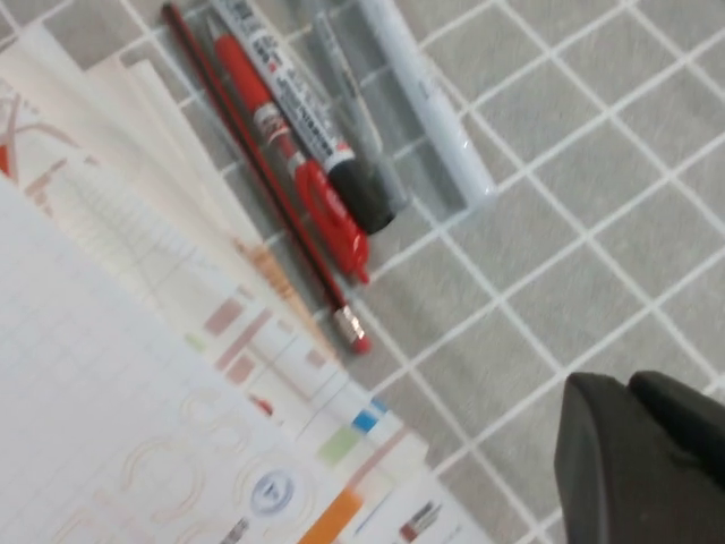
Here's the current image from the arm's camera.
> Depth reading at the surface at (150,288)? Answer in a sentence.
The distance from the camera to the surface at (150,288) is 24.2cm.
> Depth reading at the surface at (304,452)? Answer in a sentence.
The distance from the camera to the surface at (304,452) is 21.8cm.
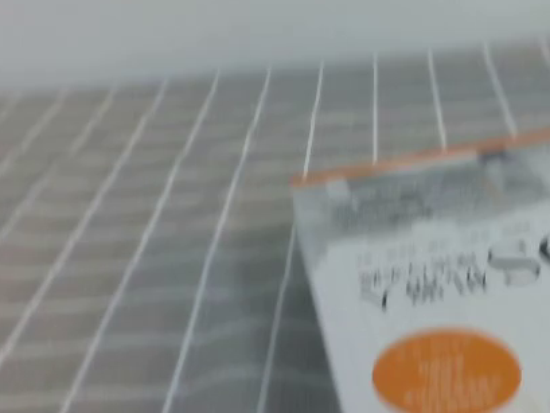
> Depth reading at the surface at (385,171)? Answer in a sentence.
The distance from the camera to the surface at (385,171) is 43.3cm.
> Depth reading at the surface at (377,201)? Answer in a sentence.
The distance from the camera to the surface at (377,201) is 40.6cm.
